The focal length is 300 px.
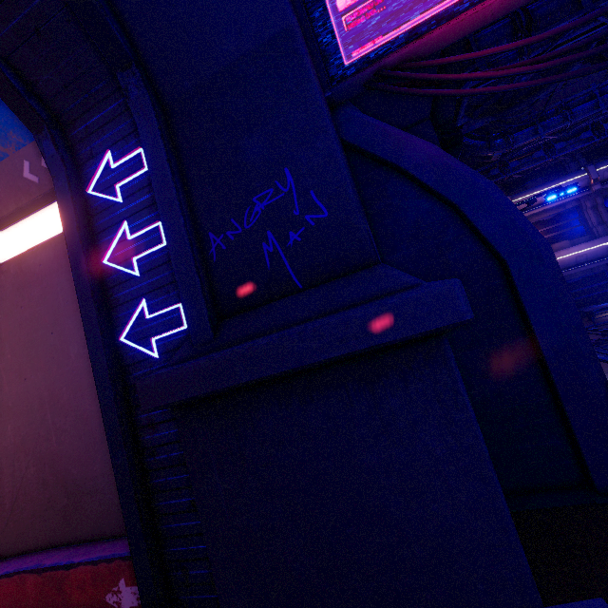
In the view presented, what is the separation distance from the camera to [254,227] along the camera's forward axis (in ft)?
15.2

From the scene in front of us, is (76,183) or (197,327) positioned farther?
(76,183)

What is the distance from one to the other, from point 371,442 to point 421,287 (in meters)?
1.90

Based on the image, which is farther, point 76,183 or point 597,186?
point 597,186

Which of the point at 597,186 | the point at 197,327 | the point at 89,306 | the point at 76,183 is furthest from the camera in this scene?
the point at 597,186

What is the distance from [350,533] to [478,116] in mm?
18145

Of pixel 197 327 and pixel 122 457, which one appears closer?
pixel 197 327

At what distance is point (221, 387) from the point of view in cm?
393

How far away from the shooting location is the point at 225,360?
3.92m

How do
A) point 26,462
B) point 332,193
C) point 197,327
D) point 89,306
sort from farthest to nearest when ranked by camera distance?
point 26,462 > point 89,306 > point 197,327 > point 332,193

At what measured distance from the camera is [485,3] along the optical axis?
5199 millimetres

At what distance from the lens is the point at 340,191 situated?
4.23 meters

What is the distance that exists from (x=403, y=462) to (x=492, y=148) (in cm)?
1772

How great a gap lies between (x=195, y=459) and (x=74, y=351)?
4.03 meters

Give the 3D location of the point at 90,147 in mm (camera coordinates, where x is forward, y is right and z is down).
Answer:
(5664, -3974, -2912)

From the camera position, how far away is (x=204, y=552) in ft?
15.3

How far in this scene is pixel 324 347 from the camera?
3.52 m

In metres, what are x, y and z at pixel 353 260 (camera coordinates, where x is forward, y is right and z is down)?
(4.15, 0.68, -0.59)

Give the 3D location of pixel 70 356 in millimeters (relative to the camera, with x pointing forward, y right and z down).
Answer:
(6402, -4912, 1110)

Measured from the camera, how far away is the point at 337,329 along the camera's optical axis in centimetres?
347

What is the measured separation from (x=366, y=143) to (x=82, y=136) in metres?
5.46

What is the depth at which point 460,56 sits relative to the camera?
554 centimetres

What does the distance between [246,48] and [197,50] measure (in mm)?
822
